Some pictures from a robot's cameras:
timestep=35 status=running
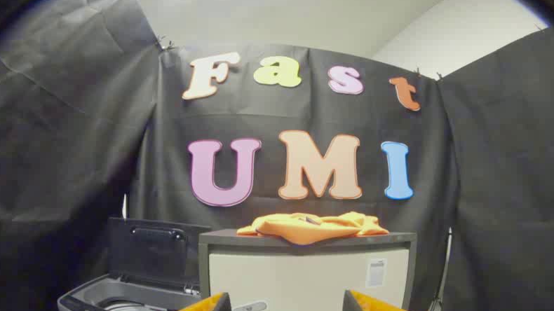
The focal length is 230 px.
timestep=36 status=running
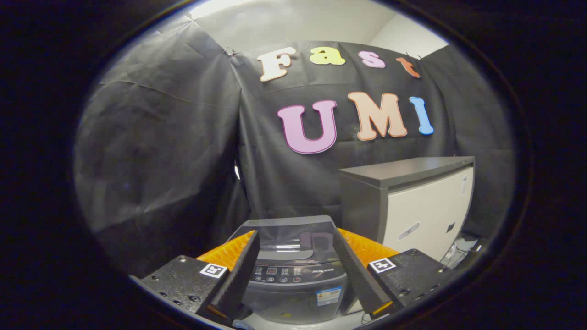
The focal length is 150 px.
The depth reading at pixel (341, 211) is 73.1cm.
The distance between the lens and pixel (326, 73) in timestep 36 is 66.0cm.
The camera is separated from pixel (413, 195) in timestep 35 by 90.1cm.
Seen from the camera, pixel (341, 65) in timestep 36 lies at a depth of 65.1cm.
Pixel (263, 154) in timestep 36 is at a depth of 73.9cm.
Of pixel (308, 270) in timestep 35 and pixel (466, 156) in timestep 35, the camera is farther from pixel (466, 156) in timestep 35.
